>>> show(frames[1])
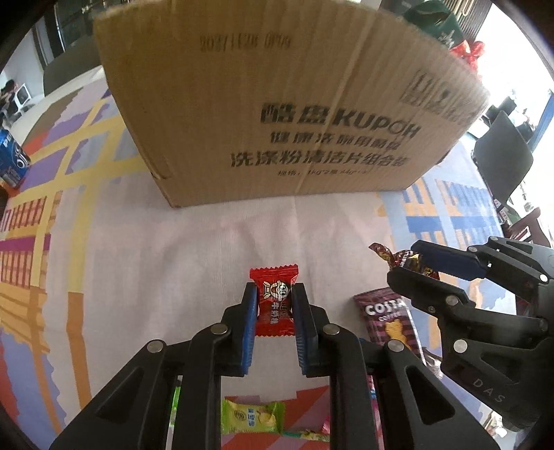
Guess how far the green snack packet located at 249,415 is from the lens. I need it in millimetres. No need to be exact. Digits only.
99
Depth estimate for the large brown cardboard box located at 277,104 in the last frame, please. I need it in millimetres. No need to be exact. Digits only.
82
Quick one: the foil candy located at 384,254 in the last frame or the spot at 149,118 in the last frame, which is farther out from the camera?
foil candy located at 384,254 in the last frame
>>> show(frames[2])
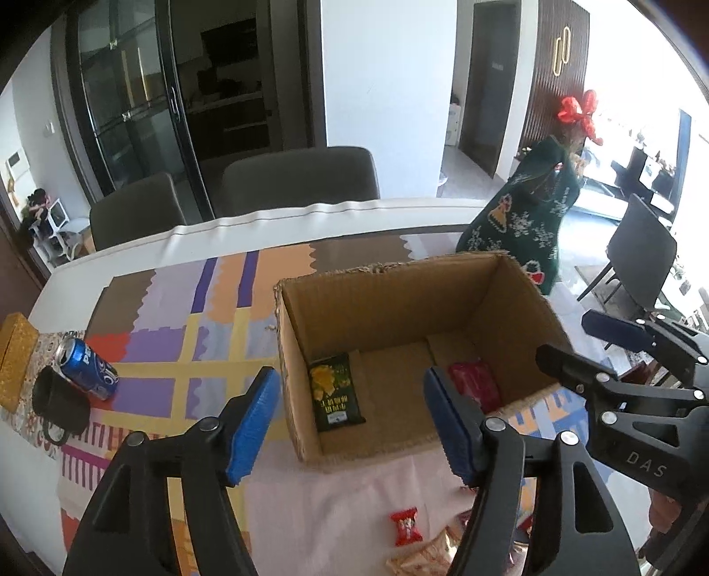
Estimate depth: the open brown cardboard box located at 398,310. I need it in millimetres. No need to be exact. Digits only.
280
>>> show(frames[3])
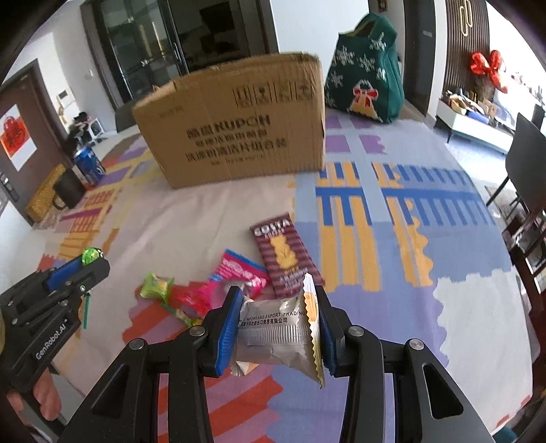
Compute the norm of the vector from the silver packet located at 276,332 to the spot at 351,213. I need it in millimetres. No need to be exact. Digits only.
178
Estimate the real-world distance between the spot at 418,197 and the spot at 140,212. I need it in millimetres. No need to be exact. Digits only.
404
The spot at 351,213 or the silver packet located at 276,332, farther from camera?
spot at 351,213
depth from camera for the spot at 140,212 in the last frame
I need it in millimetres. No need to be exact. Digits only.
284
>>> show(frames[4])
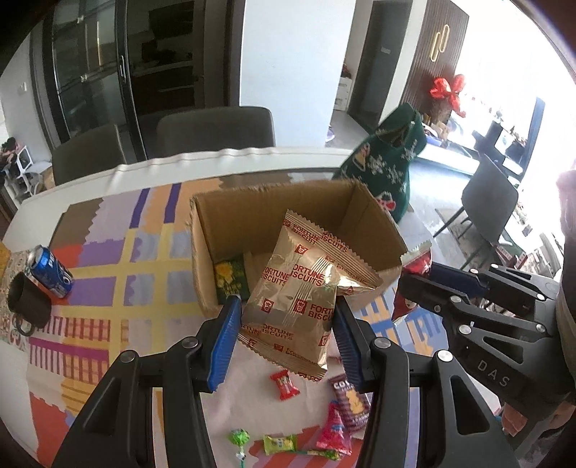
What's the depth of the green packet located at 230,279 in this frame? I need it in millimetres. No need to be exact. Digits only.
322
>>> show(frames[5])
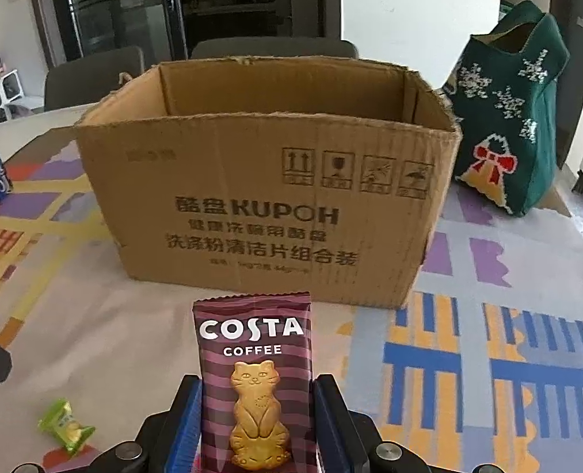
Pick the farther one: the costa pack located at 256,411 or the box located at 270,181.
box
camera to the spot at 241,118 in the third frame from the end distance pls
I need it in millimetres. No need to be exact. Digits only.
204
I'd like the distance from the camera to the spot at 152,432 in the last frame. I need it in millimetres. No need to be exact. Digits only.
75
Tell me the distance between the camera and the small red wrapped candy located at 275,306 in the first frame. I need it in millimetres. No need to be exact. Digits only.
112
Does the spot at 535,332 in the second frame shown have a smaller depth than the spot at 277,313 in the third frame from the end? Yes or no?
No
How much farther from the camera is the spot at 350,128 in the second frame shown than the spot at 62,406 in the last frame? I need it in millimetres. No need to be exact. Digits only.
899
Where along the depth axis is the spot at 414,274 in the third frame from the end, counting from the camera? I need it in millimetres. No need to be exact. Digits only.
171
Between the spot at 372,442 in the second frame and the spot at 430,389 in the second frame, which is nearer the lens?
spot at 430,389 in the second frame
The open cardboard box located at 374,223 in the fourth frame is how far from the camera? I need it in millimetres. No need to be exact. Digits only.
283
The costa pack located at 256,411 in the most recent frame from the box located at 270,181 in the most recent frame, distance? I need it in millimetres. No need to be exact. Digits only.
129
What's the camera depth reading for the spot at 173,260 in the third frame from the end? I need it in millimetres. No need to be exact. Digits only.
221
